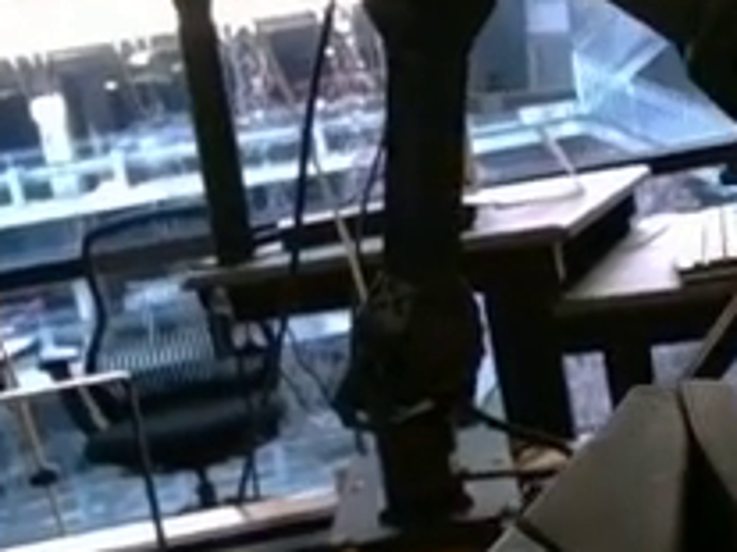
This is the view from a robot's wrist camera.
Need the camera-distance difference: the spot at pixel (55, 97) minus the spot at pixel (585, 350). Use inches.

81.8 inches, approximately.

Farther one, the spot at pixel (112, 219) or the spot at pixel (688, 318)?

I'd go with the spot at pixel (112, 219).

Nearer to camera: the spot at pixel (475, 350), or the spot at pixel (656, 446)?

the spot at pixel (656, 446)

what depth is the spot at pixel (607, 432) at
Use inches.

I'd say 3.6 inches.

